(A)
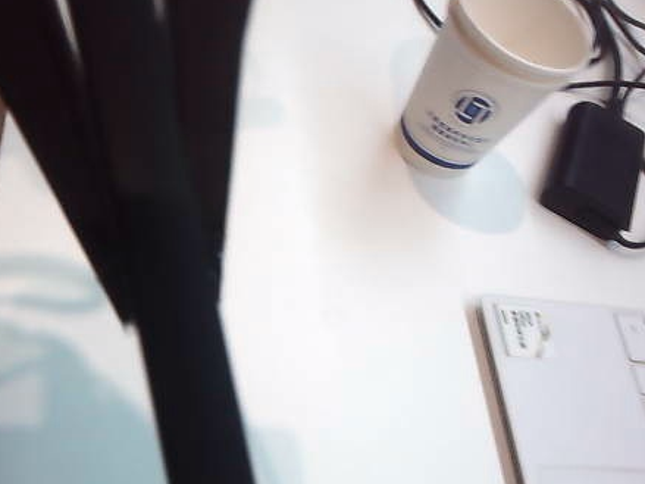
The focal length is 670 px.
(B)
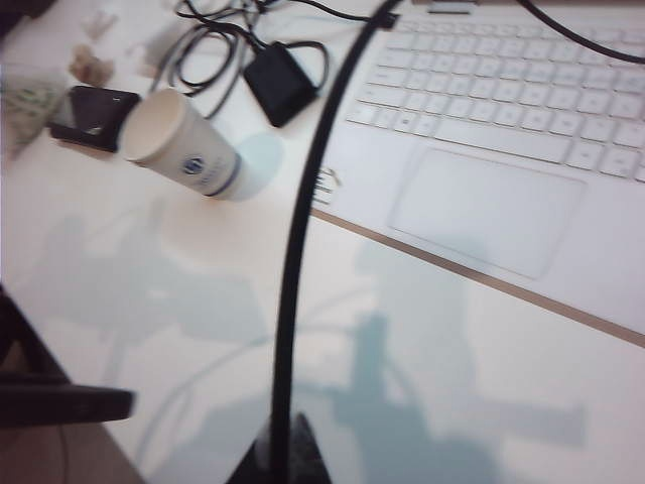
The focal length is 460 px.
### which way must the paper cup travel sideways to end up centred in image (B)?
Right.

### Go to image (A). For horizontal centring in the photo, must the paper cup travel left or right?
Left.

